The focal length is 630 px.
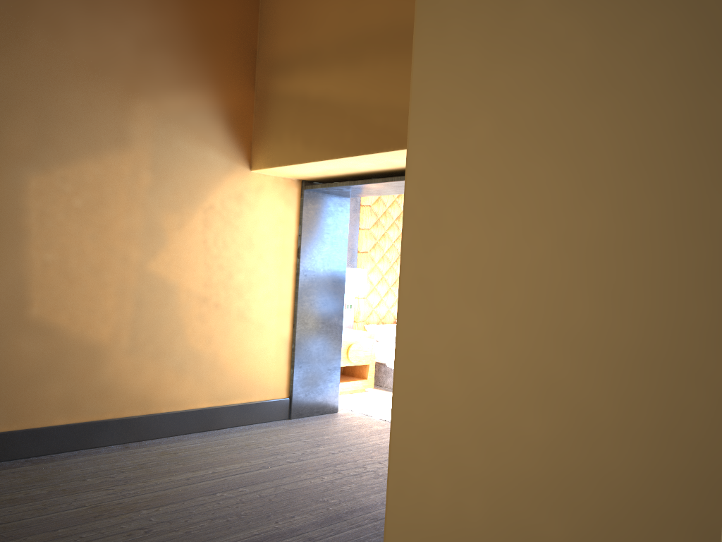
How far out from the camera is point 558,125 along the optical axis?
663 millimetres

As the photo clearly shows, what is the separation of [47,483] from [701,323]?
4.07m

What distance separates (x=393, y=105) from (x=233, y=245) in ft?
6.28

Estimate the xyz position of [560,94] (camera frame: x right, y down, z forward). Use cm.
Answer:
(21, -20, 66)

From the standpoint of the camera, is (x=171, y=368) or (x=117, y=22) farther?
(x=171, y=368)

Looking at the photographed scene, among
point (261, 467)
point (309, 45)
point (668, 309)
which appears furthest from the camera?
point (309, 45)

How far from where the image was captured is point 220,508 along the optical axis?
11.7 feet

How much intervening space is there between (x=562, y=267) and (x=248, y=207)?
16.0 feet

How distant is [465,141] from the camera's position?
0.75 meters

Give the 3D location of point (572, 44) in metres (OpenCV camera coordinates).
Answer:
(0.22, -0.25, 0.65)

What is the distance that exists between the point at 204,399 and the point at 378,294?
11.3ft

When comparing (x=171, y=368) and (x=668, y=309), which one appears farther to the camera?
(x=171, y=368)

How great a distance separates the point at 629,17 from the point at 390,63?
3.78m

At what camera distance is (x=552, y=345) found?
661mm

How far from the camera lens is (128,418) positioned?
4703mm

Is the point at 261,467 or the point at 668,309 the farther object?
the point at 261,467

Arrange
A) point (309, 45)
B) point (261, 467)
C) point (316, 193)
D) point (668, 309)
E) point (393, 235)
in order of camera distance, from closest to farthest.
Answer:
point (668, 309) < point (261, 467) < point (309, 45) < point (316, 193) < point (393, 235)

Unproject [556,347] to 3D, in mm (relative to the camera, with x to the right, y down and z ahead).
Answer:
(205, 67, 656)

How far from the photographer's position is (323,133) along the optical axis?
4.67 metres

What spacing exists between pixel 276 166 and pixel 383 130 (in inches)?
47.6

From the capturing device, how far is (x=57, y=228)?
14.1ft

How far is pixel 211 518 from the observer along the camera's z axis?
3408mm

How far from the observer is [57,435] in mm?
4351
